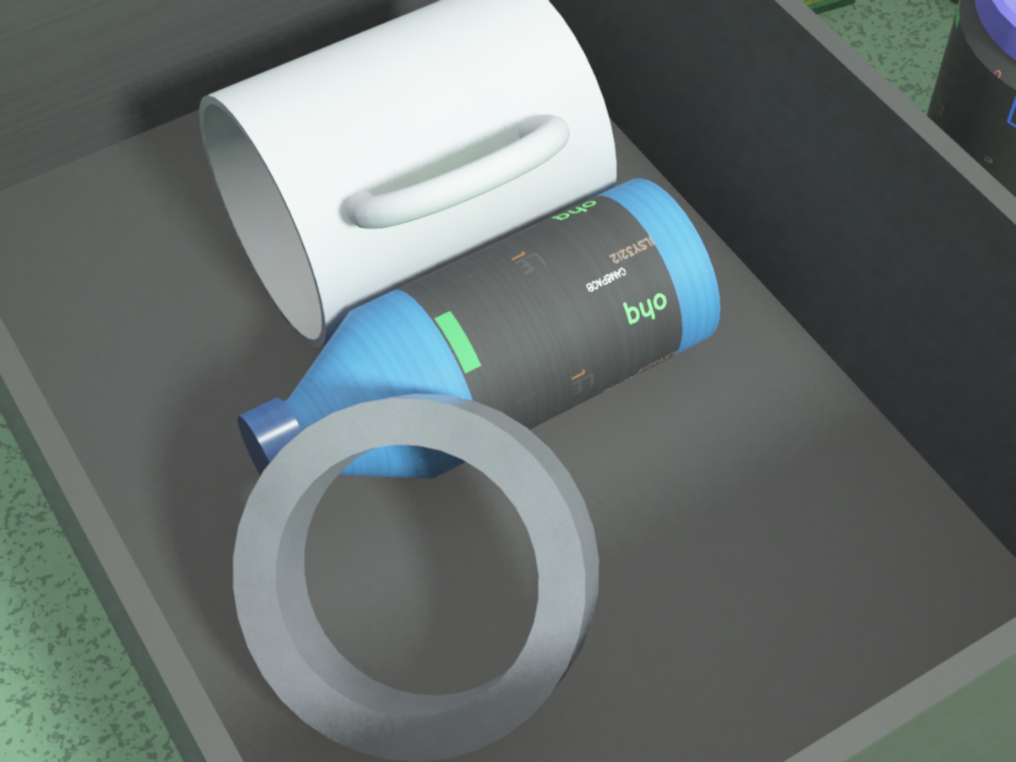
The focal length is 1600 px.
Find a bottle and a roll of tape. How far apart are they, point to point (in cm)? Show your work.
Bottle: pixel (514, 327), depth ≈ 49.2 cm
Roll of tape: pixel (300, 636), depth ≈ 46.0 cm
Offset across the image ≈ 10.9 cm
Depth offset = 49.2 - 46.0 = 3.2 cm
Distance = sqrt(offset across the image^2 + depth offset^2) = sqrt(10.9^2 + 3.2^2) = 11.4 cm
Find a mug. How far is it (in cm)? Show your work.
Position in the image: (399, 136)
Edges: (359, 33), (461, 257)
Apparent size = sqrt((461 - 359)^2 + (257 - 33)^2) = 246 px
Physical size ≈ 8.1 cm
Depth = focal length * physical size / apparent size = 1600 * 8.1 / 246 = 52.7 cm
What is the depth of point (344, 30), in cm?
63.9
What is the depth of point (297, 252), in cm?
57.5
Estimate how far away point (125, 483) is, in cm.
52.5
